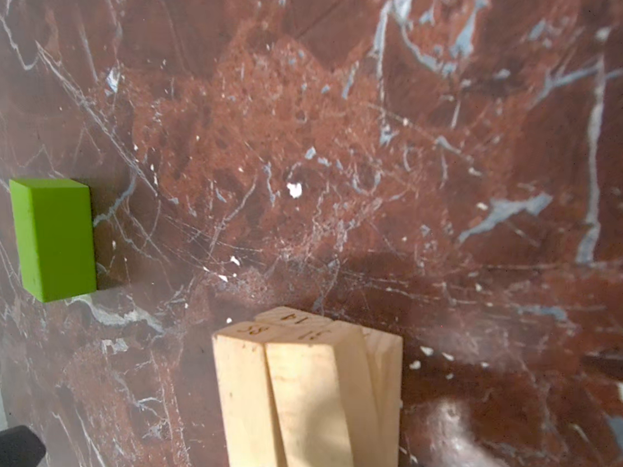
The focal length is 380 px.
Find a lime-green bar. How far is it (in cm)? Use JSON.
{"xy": [52, 203], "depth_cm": 20.3}
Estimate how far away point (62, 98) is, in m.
0.217
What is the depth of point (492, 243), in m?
0.094
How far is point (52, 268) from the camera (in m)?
0.211
